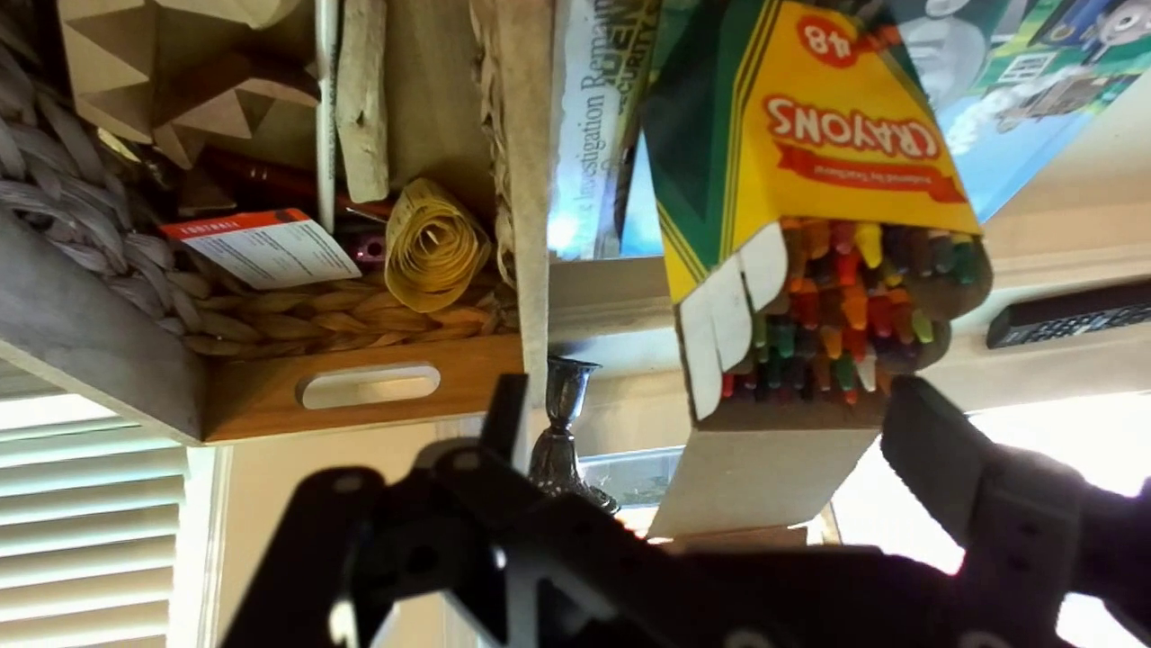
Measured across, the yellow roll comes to 2 inches.
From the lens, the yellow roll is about 14 inches away.
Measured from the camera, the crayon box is 7 inches away.
